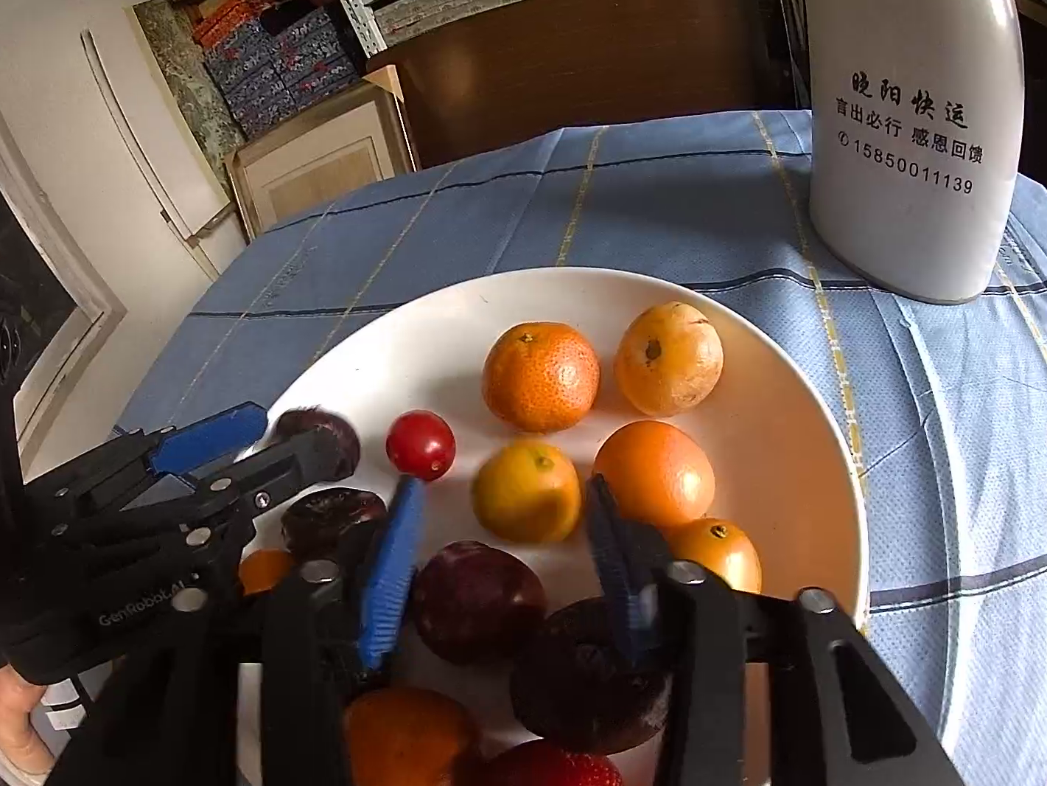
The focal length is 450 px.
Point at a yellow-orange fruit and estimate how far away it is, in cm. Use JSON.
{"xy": [525, 492], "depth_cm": 13.5}
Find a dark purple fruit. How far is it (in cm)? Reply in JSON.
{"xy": [479, 602], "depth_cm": 11.0}
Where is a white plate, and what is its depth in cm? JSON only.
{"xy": [798, 385], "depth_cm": 13.3}
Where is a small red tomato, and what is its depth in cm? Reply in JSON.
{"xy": [421, 446], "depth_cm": 17.4}
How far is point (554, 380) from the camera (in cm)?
16.3
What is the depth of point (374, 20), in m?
0.82
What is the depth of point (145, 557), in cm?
7.7
